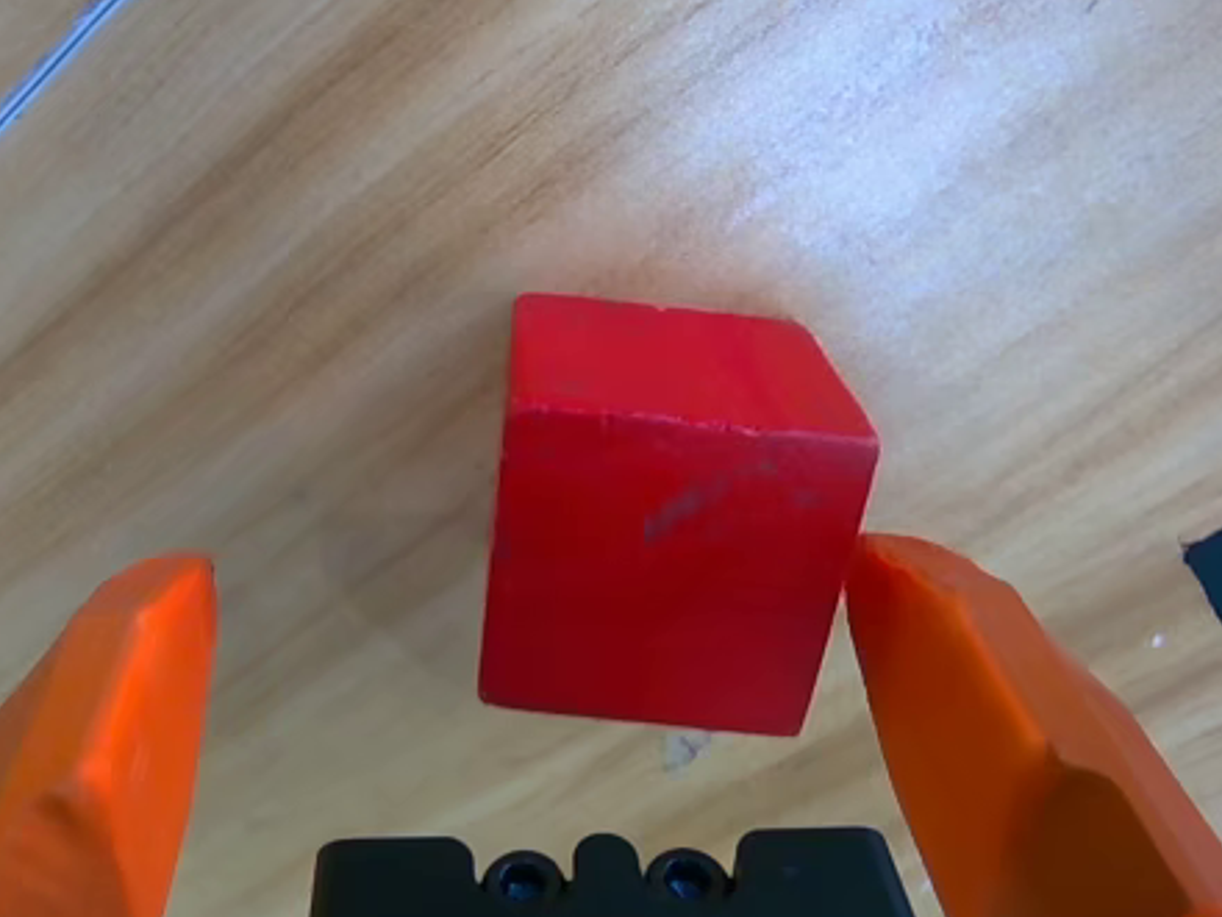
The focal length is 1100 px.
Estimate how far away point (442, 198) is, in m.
0.144
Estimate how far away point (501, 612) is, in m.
0.126
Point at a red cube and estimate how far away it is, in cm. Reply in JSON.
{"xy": [684, 473], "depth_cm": 11.6}
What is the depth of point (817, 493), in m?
0.116
